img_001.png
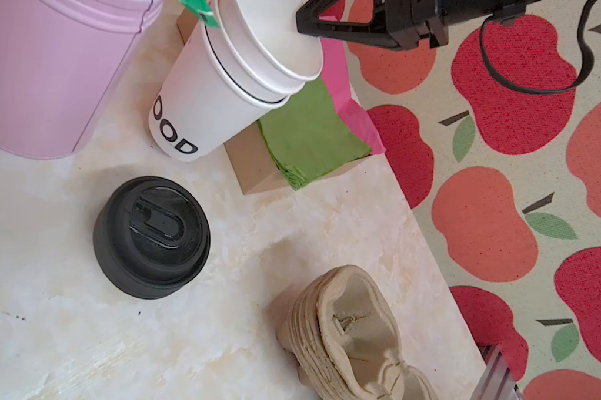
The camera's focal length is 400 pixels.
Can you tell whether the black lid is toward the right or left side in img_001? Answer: left
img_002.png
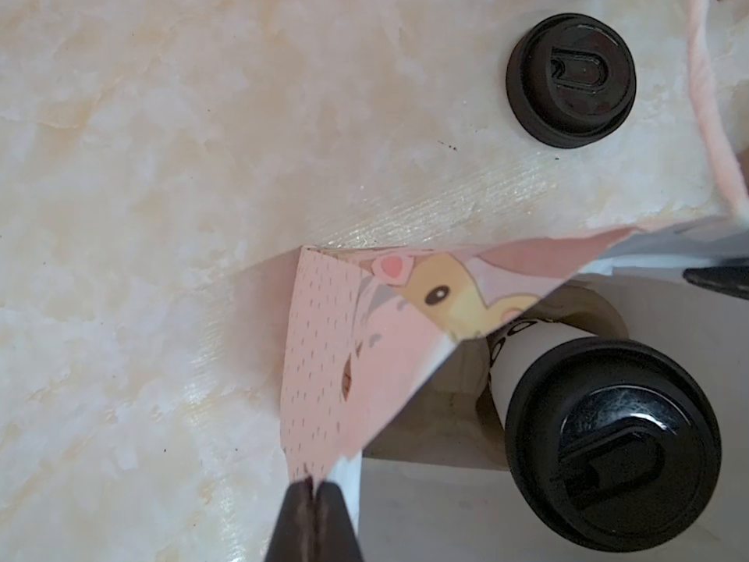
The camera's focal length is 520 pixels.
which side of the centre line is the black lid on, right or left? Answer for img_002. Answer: right
